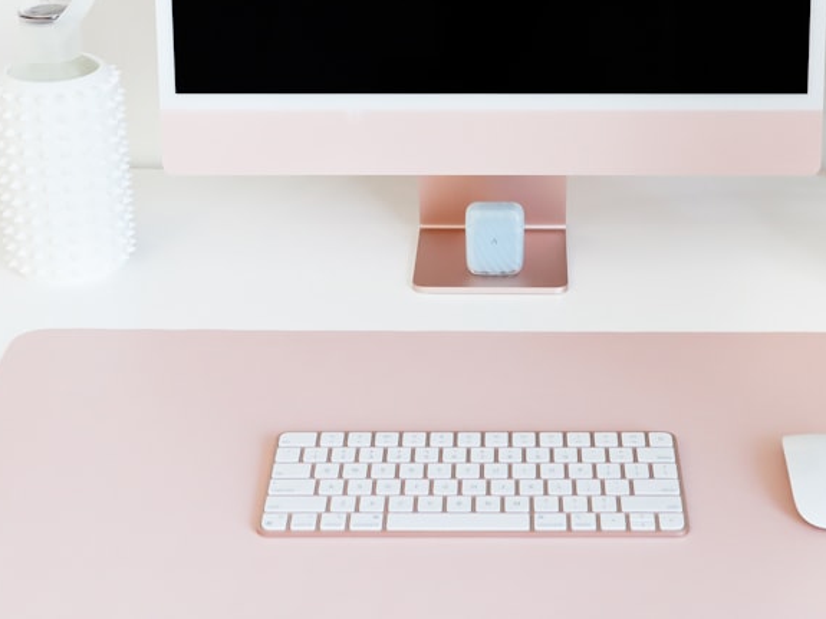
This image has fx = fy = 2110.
Work out whether the white keyboard or the white spiky vase is the more distant one. Tell me briefly.
=> The white spiky vase, I'd say.
What is the longest dimension of the white keyboard? Tell me briefly.
=> About 0.9 ft.
